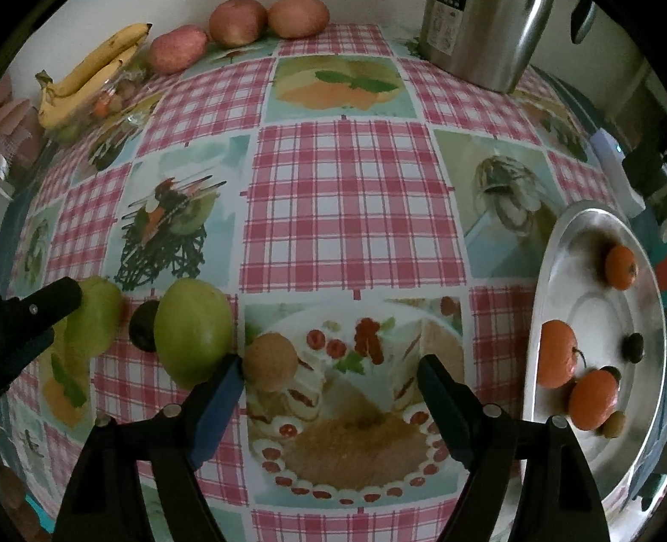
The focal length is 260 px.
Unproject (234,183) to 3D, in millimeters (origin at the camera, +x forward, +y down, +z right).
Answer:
(155, -58, -64)

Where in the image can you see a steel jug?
(479, 33)

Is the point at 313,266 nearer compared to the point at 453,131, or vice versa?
the point at 313,266

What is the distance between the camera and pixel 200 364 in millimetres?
97

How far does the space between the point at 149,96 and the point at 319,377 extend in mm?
357

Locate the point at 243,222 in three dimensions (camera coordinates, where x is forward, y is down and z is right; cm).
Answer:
(14.6, -2.9, -5.3)

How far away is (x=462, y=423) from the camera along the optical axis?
0.208 ft

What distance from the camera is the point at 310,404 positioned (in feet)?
0.383

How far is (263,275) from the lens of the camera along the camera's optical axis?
136mm

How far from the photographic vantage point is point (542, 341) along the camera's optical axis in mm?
99

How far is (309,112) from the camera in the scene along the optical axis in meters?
0.173

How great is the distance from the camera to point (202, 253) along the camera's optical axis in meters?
0.142

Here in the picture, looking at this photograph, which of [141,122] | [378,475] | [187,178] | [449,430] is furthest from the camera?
[141,122]

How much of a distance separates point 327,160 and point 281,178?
3.1 cm

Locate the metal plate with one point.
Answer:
(586, 302)

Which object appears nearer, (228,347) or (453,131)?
(228,347)

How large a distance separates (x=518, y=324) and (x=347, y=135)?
164 mm

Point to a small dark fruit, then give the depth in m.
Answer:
(143,325), 0.109 m

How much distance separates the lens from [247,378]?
0.111 meters

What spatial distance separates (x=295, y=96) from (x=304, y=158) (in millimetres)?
75

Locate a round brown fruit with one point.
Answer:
(269, 358)
